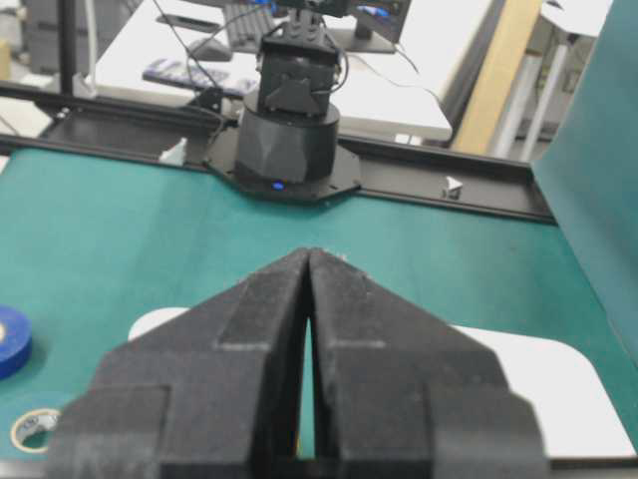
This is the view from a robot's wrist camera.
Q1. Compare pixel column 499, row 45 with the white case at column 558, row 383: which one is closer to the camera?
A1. Closer: the white case at column 558, row 383

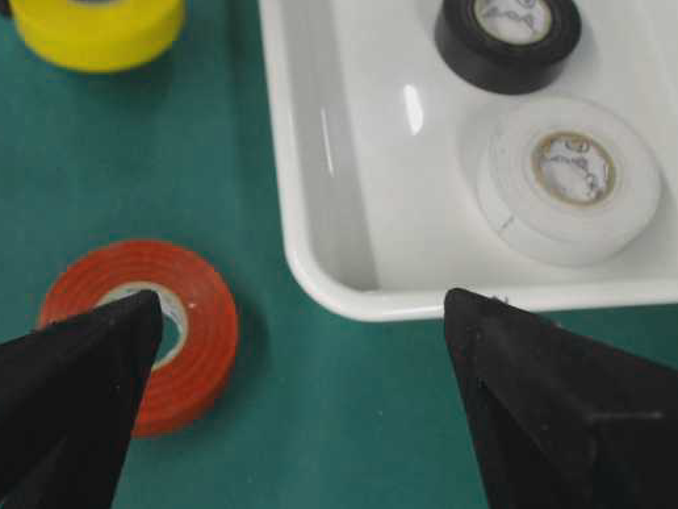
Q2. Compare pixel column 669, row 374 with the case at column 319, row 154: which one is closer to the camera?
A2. Closer: pixel column 669, row 374

